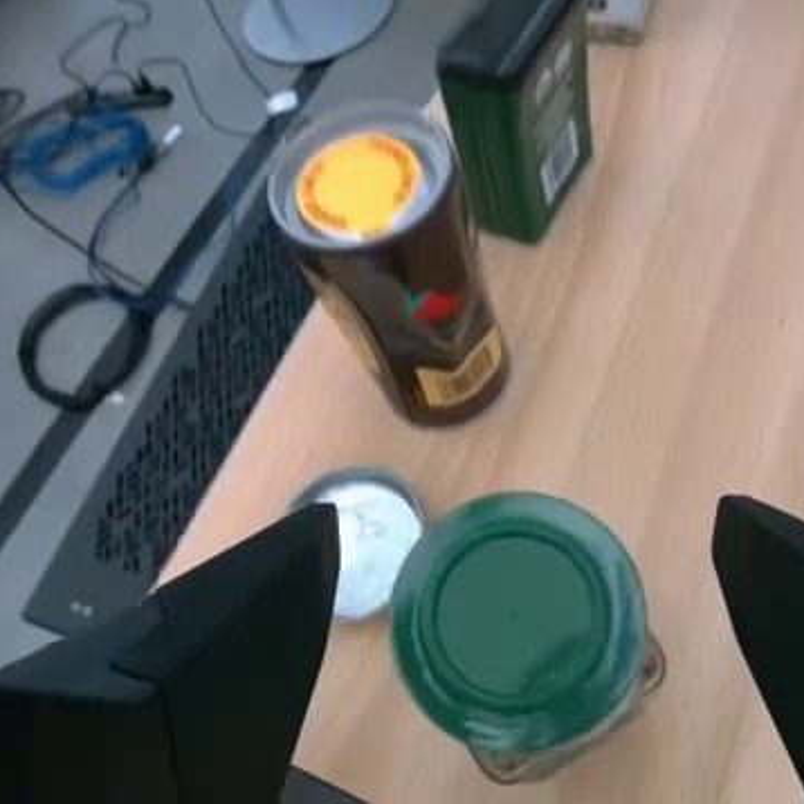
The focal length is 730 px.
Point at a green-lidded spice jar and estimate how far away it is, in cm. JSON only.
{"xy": [526, 647], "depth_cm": 12.3}
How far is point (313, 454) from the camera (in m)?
0.265
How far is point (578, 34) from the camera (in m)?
0.251
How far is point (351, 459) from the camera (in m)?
0.262
